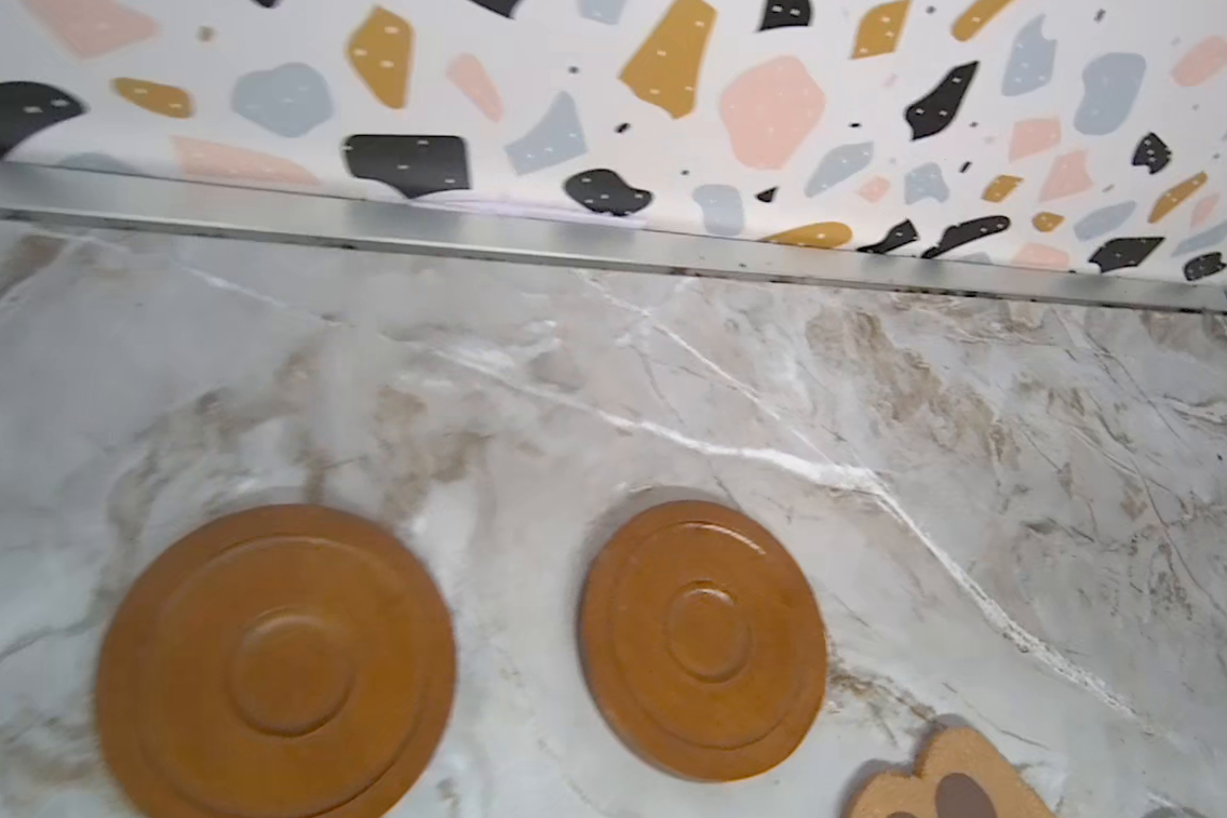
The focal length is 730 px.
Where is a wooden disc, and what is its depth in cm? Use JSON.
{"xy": [281, 657], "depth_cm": 24.3}
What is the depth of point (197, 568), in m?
0.24
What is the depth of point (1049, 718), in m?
0.36
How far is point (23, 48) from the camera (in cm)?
26.2
